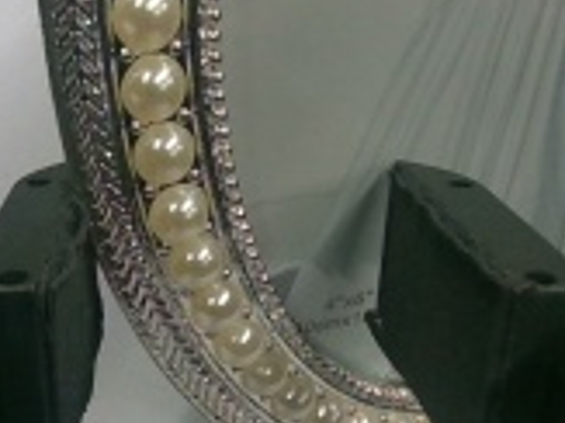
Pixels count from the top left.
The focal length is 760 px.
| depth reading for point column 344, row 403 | 10.7 cm |
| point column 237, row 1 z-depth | 9.0 cm |
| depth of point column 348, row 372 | 10.8 cm |
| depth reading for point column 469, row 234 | 8.9 cm |
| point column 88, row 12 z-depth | 7.8 cm |
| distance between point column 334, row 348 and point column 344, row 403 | 0.8 cm |
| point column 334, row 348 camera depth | 10.7 cm |
